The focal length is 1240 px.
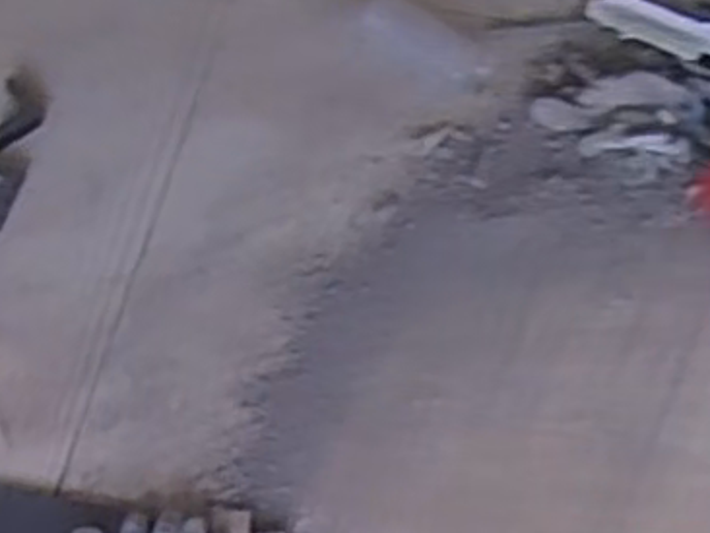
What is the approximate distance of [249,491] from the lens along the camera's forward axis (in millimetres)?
1214

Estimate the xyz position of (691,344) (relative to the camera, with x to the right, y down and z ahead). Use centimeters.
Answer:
(33.6, 7.7, 125.4)

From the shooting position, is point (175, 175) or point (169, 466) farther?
point (175, 175)

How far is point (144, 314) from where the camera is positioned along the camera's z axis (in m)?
1.296

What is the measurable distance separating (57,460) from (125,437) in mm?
70

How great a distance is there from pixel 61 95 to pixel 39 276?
0.689 feet

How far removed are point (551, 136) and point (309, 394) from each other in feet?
1.250

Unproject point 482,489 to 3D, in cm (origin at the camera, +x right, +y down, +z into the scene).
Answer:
(12.2, 21.5, 120.5)

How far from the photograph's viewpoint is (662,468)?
3.972ft

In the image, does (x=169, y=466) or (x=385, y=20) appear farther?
(x=385, y=20)

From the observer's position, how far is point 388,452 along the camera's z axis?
122.7cm

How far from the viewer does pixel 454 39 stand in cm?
139.9

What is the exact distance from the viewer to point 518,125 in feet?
4.424

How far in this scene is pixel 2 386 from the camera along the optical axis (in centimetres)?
126.2

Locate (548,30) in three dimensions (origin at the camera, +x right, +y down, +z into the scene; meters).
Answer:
(0.216, -0.265, 1.394)

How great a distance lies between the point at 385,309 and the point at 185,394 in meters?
0.222

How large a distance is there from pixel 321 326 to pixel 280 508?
7.59 inches

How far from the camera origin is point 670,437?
4.008 ft

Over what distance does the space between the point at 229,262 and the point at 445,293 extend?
229 millimetres

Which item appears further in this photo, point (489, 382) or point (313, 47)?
point (313, 47)

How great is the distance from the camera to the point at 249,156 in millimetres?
1347
